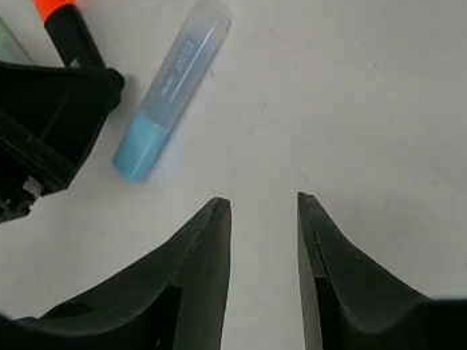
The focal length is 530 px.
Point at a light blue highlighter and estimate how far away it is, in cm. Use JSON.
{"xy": [204, 31], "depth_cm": 28.1}
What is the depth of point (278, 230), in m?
0.282
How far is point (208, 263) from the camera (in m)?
0.109
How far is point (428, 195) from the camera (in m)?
0.236
